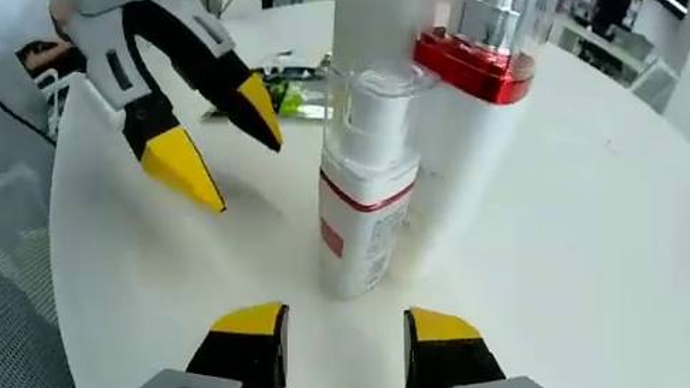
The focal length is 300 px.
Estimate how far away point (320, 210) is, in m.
0.118
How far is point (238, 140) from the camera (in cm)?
24.3
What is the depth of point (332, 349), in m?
0.131
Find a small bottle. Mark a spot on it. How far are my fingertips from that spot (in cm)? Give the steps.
Where the fingertips would meet: at (373, 293), depth ≈ 12.8 cm
Small bottle: at (369, 157), depth ≈ 8.8 cm
Ahead = object depth − fingertip depth = 8.8 − 12.8 = -4.0 cm
Right of the fingertips ≈ -0.5 cm
Down from the fingertips ≈ -5.9 cm
Total distance = √(ahead² + right² + down²) = √((-4.0)² + (-0.5)² + (-5.9)²) = 7.1 cm
